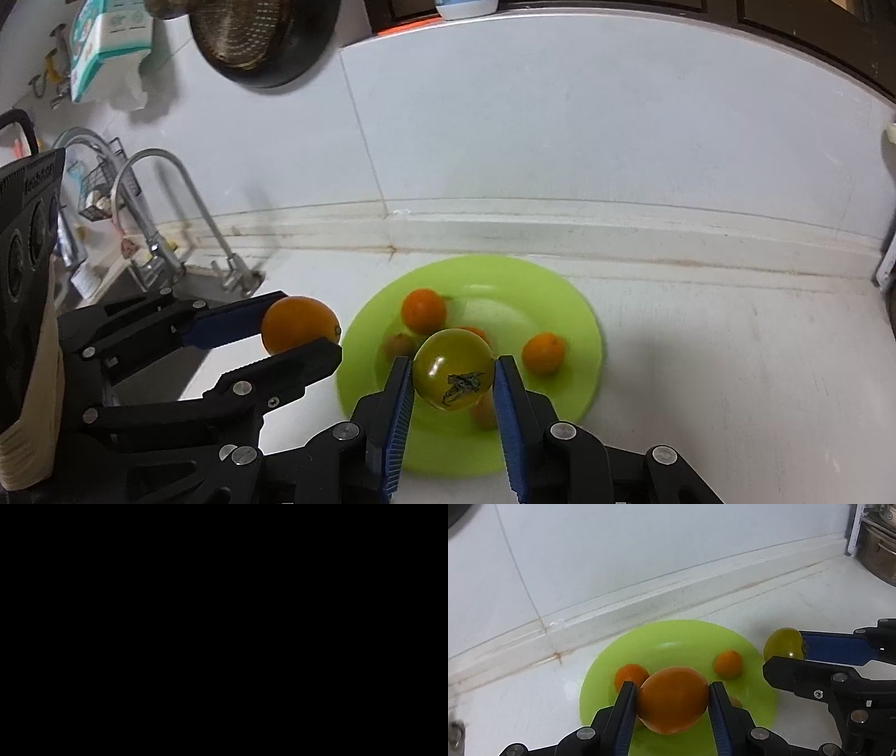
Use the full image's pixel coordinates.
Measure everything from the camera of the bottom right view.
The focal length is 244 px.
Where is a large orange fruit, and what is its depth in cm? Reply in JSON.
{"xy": [673, 700], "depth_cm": 10.1}
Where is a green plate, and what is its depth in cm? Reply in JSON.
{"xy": [675, 635], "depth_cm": 32.2}
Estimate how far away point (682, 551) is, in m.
0.341
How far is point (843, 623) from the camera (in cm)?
33.2
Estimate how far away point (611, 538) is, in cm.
28.4
